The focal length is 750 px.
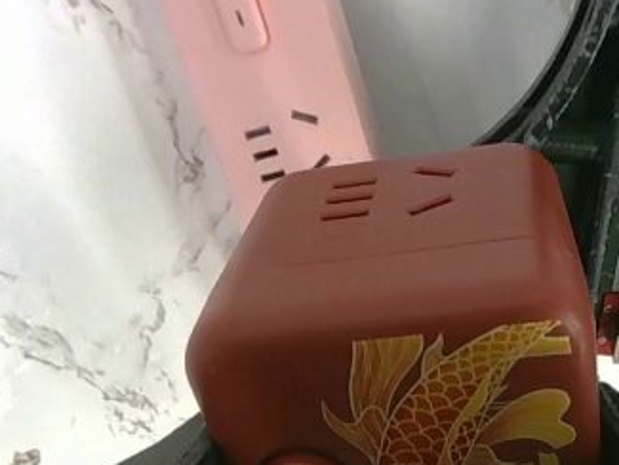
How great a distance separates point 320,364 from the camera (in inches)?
3.91

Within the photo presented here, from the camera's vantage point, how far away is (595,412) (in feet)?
0.320

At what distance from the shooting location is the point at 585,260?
0.598 ft

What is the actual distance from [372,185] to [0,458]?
16.9cm

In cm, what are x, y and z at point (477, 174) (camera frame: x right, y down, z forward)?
(2.8, -1.0, 12.4)

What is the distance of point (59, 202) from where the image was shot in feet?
0.769

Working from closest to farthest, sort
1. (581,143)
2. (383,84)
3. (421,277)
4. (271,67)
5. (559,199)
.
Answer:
(421,277) → (559,199) → (581,143) → (271,67) → (383,84)

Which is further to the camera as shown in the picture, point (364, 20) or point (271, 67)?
point (364, 20)

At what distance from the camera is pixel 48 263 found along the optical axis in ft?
0.772

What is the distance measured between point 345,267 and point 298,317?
0.036ft

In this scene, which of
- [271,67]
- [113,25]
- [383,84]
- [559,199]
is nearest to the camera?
[559,199]

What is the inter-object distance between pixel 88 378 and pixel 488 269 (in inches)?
6.93

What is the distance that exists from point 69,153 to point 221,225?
4.8 cm

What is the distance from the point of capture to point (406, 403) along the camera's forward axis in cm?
9.9

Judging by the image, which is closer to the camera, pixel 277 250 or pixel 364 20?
pixel 277 250

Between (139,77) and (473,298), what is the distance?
0.551ft

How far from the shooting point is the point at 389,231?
0.369 ft

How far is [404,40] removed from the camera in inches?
10.12

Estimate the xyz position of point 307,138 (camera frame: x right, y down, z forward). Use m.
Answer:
(0.000, -0.026, 0.211)

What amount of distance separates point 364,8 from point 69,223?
0.115 metres

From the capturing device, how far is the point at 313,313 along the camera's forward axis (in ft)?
0.325

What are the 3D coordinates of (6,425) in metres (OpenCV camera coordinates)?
(-0.090, 0.059, 0.237)

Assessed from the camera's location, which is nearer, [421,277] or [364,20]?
[421,277]
